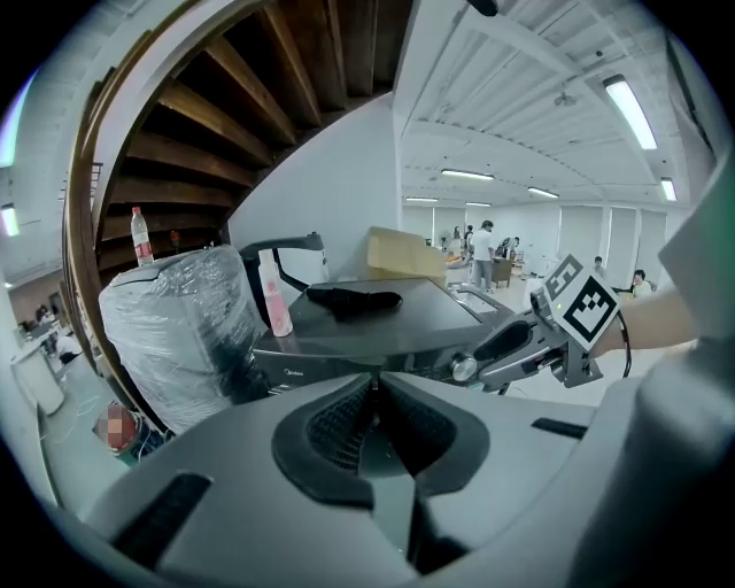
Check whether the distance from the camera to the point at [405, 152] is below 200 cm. no
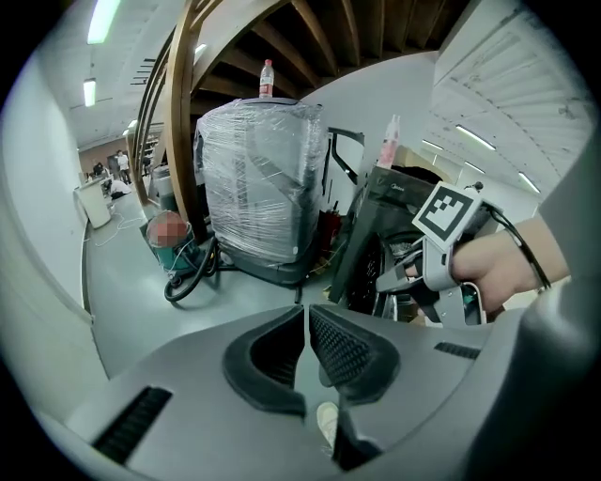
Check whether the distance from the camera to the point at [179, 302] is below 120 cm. yes
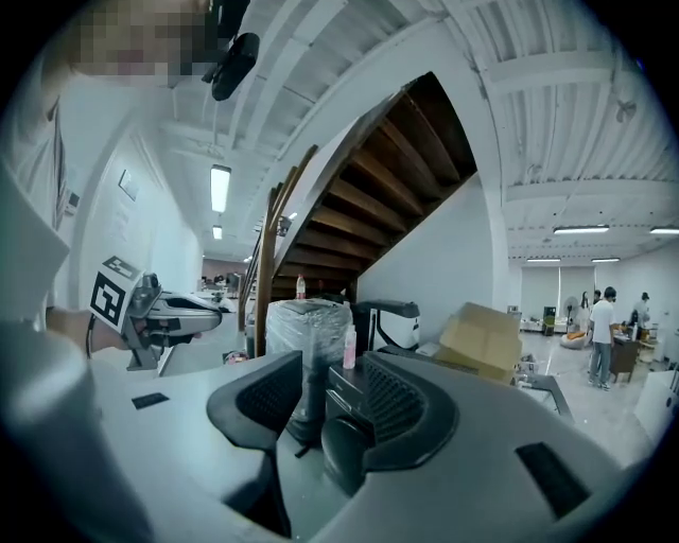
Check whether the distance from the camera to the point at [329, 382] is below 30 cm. no
